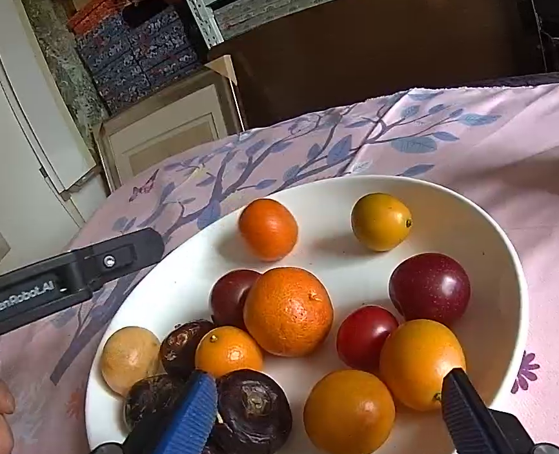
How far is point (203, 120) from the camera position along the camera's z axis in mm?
1217

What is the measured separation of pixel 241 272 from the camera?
0.230m

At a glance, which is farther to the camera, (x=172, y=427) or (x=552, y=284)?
(x=552, y=284)

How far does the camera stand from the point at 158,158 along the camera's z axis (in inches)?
52.93

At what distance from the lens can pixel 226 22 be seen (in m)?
1.133

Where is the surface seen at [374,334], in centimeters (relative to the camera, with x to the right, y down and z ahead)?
(4.2, 4.8, 17.0)

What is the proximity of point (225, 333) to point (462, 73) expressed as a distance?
99.1 centimetres

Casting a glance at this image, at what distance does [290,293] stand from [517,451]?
0.449 feet

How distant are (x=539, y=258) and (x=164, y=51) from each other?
1397 mm

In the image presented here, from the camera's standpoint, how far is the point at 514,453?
0.063 metres

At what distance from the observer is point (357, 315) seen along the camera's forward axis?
179 millimetres

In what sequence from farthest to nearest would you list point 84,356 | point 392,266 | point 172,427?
point 84,356 → point 392,266 → point 172,427

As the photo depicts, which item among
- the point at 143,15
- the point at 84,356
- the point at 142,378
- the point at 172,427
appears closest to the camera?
the point at 172,427

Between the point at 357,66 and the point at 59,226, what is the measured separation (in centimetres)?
116.1

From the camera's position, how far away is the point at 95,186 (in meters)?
1.499

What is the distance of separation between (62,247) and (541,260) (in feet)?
4.942

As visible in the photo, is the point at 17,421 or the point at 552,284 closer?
the point at 552,284

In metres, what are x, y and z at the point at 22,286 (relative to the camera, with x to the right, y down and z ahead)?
(-0.097, 0.018, 0.125)

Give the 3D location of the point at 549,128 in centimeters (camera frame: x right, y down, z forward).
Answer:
(24.6, -10.1, 30.1)

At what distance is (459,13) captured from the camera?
0.836 metres

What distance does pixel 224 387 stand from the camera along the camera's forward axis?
162 mm

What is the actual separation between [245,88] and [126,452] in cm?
120.5
